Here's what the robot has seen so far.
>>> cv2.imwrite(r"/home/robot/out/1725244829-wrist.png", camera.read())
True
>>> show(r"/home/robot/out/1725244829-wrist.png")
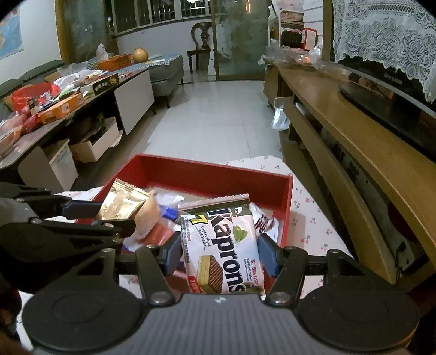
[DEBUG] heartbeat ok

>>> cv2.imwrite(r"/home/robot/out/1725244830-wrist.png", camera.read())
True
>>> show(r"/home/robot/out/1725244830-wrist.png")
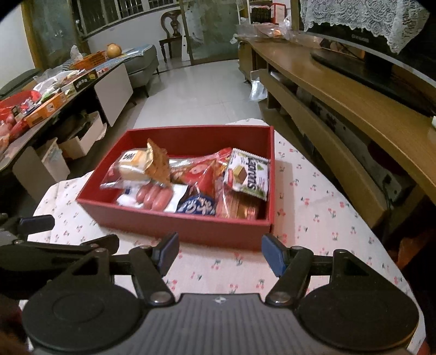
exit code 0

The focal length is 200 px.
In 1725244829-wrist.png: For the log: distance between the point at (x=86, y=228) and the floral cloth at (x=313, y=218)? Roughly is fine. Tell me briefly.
~32 centimetres
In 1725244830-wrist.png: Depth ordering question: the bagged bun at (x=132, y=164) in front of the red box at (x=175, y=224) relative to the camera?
No
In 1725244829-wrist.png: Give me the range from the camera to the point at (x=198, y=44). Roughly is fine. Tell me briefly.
Around 286 centimetres.
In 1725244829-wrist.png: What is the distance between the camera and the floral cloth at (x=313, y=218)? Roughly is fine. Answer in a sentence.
The floral cloth at (x=313, y=218) sits about 32 centimetres away.
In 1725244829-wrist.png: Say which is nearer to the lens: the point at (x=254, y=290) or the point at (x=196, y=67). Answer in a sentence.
I'd say the point at (x=254, y=290).
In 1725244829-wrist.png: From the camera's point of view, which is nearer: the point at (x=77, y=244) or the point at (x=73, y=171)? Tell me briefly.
The point at (x=77, y=244), by the look of it.
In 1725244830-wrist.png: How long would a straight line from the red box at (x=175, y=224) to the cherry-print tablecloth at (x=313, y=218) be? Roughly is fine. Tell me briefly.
About 19 centimetres.
